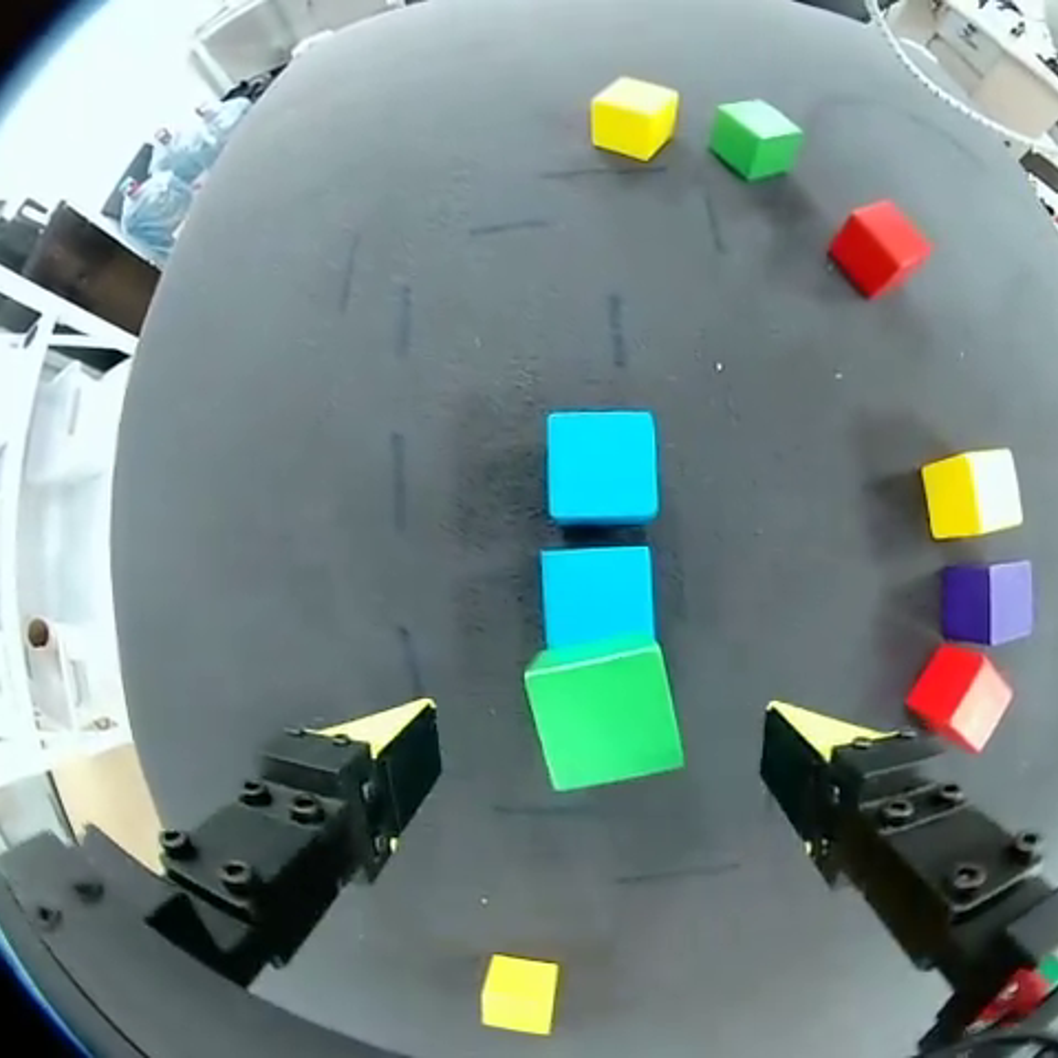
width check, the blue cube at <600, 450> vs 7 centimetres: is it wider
no
